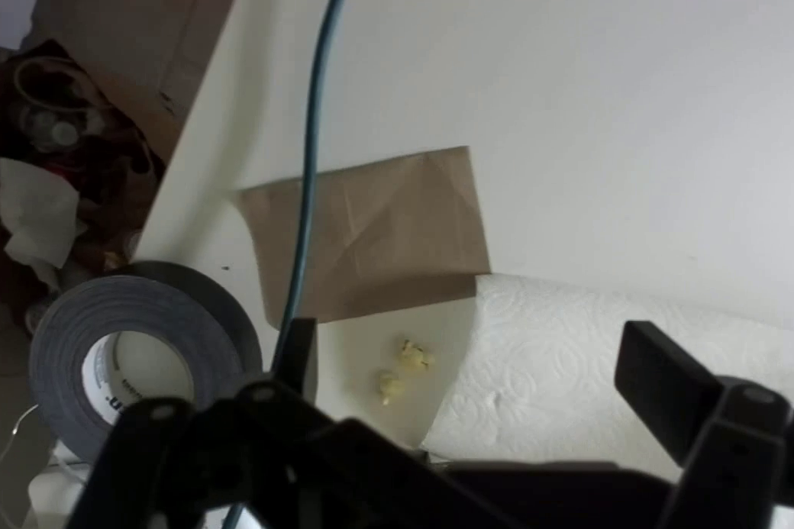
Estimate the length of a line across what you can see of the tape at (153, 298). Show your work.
Physical size ≈ 15.6 cm
Opposite edges: (35, 397), (236, 301)
Size in pixels = √((236 − 35)² + (397 − 301)²) = 223 px
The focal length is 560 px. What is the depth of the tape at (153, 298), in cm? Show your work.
Depth = focal length × physical size / size in pixels = 560 × 15.6 / 223 = 39.2 cm
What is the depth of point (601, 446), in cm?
39.5
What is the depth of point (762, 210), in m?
0.37
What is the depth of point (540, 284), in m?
0.39
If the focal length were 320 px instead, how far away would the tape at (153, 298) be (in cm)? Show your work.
Depth = focal length × physical size / size in pixels = 320 × 15.6 / 223 = 22.4 cm
